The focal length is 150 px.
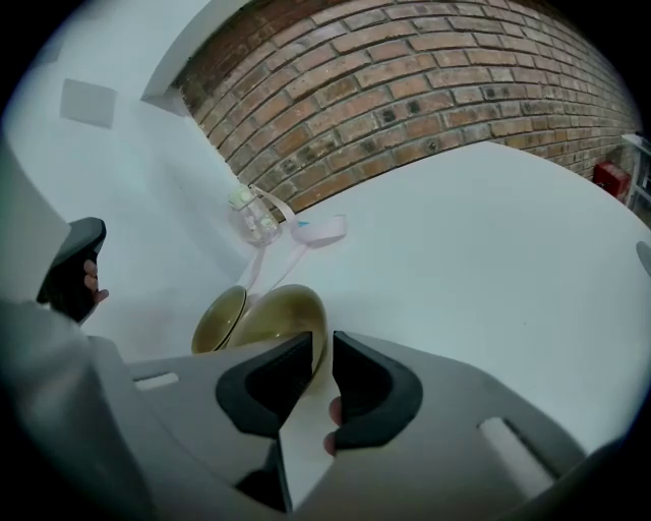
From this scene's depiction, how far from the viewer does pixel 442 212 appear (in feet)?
0.623

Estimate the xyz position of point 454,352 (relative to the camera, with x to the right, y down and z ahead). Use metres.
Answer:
(0.100, 0.073, 0.086)

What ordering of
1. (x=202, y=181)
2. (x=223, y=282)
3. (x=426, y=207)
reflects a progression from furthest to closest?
(x=223, y=282) → (x=202, y=181) → (x=426, y=207)

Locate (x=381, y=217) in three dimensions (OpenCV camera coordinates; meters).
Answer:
(0.102, -0.072, 0.258)

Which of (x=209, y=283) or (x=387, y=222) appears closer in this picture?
(x=387, y=222)

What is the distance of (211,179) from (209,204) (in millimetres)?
90

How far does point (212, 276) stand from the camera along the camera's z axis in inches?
18.28

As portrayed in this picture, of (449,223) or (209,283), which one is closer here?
(449,223)

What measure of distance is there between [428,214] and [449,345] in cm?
18.5

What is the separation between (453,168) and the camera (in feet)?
0.842

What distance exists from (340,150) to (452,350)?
1.593 feet

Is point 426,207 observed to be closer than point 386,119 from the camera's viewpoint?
Yes

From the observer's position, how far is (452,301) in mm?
112

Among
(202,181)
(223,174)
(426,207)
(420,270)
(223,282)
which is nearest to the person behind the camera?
(420,270)

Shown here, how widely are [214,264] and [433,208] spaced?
62.9 cm

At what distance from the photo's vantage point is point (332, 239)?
26.6 centimetres

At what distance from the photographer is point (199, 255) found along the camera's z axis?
44.6cm

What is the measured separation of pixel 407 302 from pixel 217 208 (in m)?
0.517

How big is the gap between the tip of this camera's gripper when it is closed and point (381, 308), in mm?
76

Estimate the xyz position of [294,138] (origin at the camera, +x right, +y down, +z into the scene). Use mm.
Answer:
(-87, -344, 375)

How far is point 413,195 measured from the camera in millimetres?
257

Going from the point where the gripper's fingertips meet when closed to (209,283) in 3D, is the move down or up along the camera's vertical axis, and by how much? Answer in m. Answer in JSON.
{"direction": "down", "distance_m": 0.035}

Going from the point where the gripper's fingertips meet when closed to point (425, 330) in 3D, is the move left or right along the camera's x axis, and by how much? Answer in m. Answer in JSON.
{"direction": "right", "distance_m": 0.093}

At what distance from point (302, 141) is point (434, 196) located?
0.377 meters

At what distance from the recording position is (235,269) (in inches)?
18.62

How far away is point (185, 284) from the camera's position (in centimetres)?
39.1

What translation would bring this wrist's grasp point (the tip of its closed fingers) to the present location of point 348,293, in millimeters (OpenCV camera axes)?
(36, -10, 73)
